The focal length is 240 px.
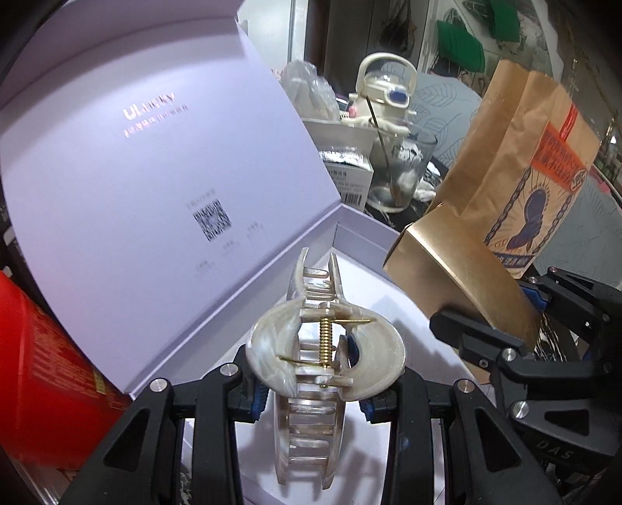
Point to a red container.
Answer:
(43, 369)

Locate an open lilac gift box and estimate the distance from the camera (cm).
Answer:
(350, 229), 21.9 cm

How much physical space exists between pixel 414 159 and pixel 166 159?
0.832 feet

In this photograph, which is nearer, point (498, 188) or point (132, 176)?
point (132, 176)

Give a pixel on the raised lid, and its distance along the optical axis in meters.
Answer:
(156, 163), 0.107 meters

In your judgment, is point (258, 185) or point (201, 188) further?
point (258, 185)

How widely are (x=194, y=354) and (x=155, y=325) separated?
0.118ft

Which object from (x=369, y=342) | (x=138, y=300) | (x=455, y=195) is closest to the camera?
(x=369, y=342)

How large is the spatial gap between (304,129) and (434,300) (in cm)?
16.4

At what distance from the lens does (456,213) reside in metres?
0.220

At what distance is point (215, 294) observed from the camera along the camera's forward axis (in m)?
0.135

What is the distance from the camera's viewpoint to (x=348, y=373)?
0.076 metres

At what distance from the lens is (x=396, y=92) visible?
258 millimetres

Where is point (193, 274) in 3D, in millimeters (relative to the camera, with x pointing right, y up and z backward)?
(-67, -6, -125)

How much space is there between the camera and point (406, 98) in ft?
0.865

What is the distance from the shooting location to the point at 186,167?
0.120m

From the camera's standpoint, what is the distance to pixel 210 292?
13.3cm

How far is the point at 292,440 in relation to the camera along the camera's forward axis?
9.0cm

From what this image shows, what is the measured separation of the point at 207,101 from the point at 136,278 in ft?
0.398

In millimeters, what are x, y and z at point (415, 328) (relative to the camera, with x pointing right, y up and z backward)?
(95, -59, -196)
